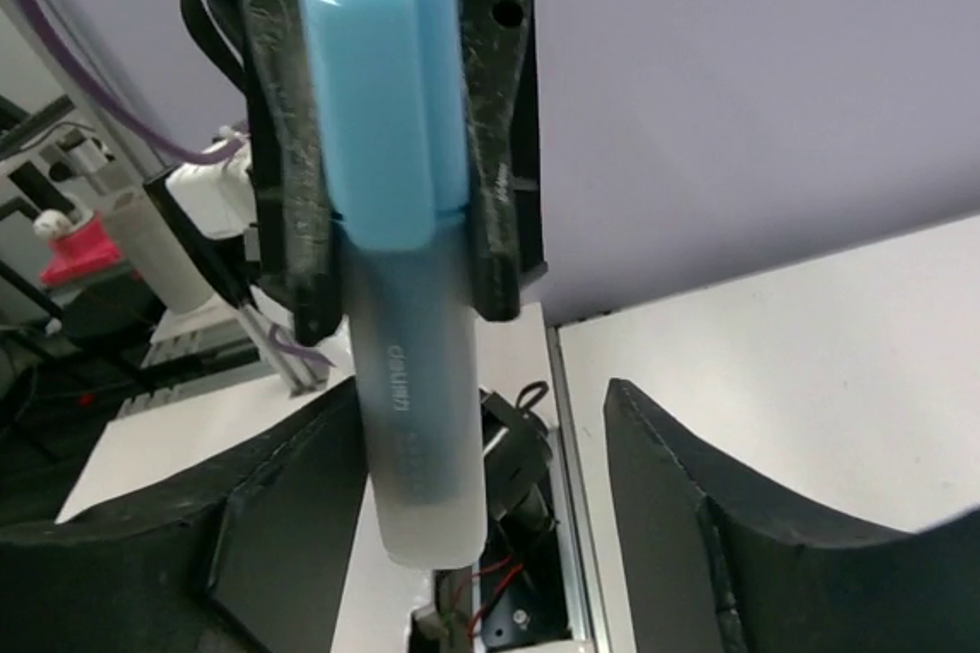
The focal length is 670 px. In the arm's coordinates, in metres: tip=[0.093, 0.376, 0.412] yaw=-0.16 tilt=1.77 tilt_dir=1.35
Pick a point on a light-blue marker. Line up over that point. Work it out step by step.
Light-blue marker: at (380, 4)
Going straight down, the gripper lands at: (487, 394)
Gap right in the image ≈ 0.012 m, ignoring height (the point only appears left of the landing spot because of the viewpoint)
Gap up in the image ≈ -0.007 m, ignoring height (the point only appears above the landing spot because of the viewpoint)
Image right, in the arm's axes = (cos(yaw), sin(yaw)) = (cos(-0.16), sin(-0.16)) = (0.987, -0.159)
Image up, in the arm's axes = (-sin(yaw), cos(yaw)) = (0.159, 0.987)
Move = gap right × image right + gap up × image up = 0.012 × (0.987, -0.159) + (-0.007) × (0.159, 0.987) = (0.011, -0.009) m
Goal = tip + move = (0.093, 0.376) + (0.011, -0.009) = (0.104, 0.367) m
Length of the move = √(0.011² + (-0.009)²) = 0.014 m
Lined up to begin with (within 0.02 m)? 0.014 < 0.02, so yes
